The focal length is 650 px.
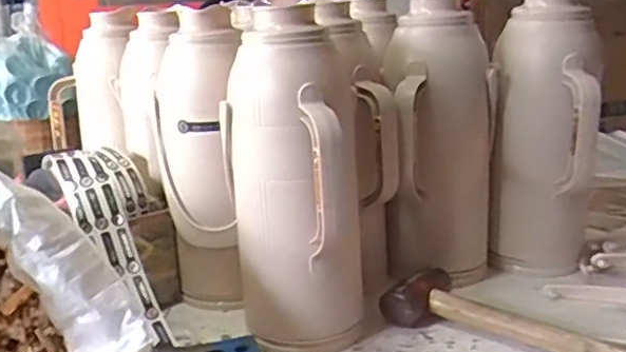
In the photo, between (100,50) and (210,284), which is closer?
(210,284)

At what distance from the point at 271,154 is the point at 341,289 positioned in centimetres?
16.1

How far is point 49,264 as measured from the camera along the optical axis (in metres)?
0.532

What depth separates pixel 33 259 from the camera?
53.2 centimetres

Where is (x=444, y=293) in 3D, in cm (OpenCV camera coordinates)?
(14.7, 13.2, 73.8)

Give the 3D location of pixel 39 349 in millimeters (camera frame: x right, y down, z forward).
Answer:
(-244, 155, 569)

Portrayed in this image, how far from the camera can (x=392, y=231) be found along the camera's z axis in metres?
0.846

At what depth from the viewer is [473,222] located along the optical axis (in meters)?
0.858

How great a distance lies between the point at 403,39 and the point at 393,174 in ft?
0.568

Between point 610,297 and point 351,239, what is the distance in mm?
342

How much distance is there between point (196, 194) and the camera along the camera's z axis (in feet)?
2.502

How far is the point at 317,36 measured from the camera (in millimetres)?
664

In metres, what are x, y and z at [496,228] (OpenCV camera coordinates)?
(0.243, 0.069, 0.878)

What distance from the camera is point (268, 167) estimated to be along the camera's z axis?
654 millimetres

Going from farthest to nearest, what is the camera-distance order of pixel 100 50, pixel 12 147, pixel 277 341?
pixel 12 147, pixel 100 50, pixel 277 341

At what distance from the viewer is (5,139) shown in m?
2.185

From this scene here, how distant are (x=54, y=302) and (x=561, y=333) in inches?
19.28

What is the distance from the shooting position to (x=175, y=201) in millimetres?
785

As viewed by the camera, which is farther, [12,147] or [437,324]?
[12,147]

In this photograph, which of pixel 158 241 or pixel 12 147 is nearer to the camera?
pixel 158 241

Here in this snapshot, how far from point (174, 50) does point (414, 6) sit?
310mm

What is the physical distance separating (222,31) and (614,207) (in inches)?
26.48

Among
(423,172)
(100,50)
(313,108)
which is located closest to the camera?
(313,108)
